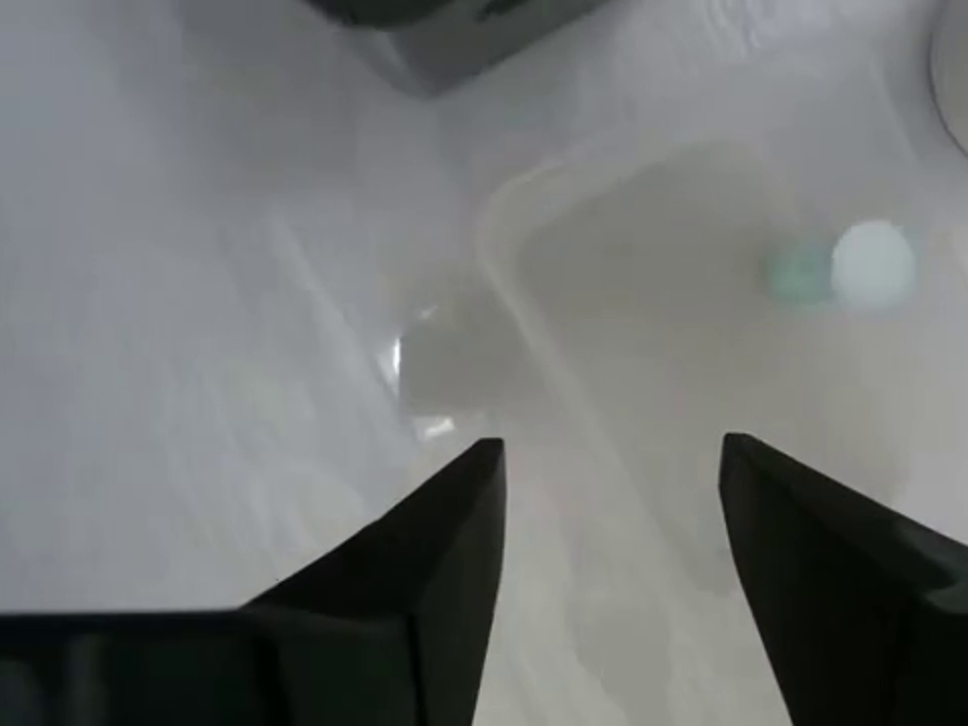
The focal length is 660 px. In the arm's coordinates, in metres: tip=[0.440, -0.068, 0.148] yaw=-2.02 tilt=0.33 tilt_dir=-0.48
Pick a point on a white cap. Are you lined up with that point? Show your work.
White cap: pixel (841, 267)
Spot straight below the gripper: (589, 394)
Gap right in the image ≈ 0.074 m
Gap up in the image ≈ 0.043 m
Image right, in the arm's axes = (cos(yaw), sin(yaw)) = (cos(-2.02), sin(-2.02)) = (-0.434, -0.901)
Image up, in the arm's axes = (-sin(yaw), cos(yaw)) = (0.901, -0.434)
Move = gap right × image right + gap up × image up = 0.074 × (-0.434, -0.901) + 0.043 × (0.901, -0.434) = (0.007, -0.085) m
Target = tip + move = (0.440, -0.068) + (0.007, -0.085) = (0.447, -0.153) m
Distance to move = √(0.007² + (-0.085)²) = 0.085 m
Lined up (within 0.02 m)? 0.085 ≥ 0.02, so no
